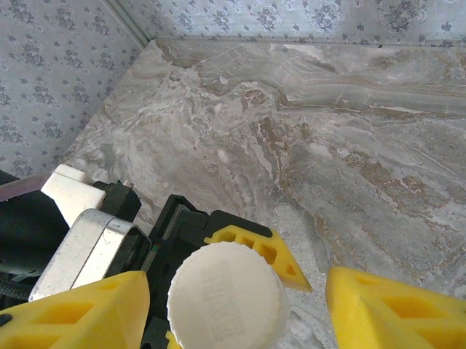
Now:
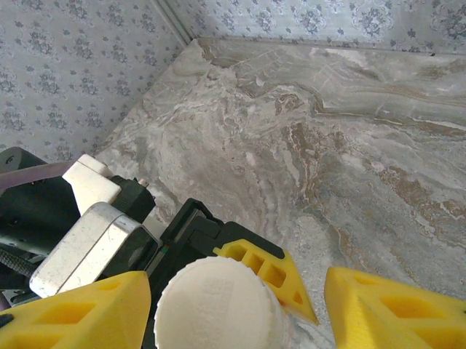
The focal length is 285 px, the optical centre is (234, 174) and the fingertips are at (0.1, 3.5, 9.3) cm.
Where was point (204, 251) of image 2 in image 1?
[196, 243]
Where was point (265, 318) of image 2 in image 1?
[273, 293]
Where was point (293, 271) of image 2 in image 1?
[282, 247]
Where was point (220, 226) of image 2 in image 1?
[207, 216]
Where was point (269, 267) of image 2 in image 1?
[260, 247]
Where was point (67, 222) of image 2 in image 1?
[51, 236]
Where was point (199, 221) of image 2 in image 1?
[185, 215]
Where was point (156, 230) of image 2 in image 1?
[145, 229]
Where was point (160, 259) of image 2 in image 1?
[153, 257]
